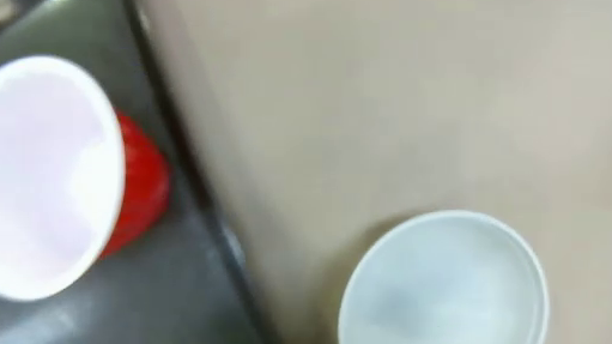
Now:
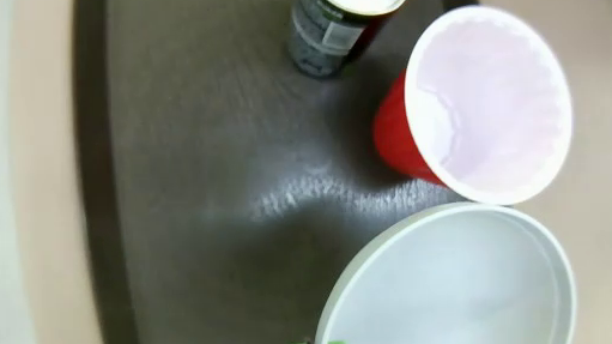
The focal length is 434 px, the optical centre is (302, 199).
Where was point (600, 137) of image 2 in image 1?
[420, 75]
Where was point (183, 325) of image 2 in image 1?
out of view
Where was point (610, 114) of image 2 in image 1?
[431, 35]
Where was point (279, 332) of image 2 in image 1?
out of view
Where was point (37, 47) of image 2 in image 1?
out of view
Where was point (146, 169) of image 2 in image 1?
out of view
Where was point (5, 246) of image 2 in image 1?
out of view
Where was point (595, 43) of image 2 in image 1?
out of view
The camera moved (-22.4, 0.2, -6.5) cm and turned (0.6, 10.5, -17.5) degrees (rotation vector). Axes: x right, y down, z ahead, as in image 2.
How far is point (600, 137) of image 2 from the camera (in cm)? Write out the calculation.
In image 1: (420, 75)
Lens distortion: too large to triangulate
Depth ≈ 32.3 cm
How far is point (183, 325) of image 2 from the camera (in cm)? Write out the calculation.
In image 1: out of view, so can't triangulate
Depth ≈ 27.8 cm
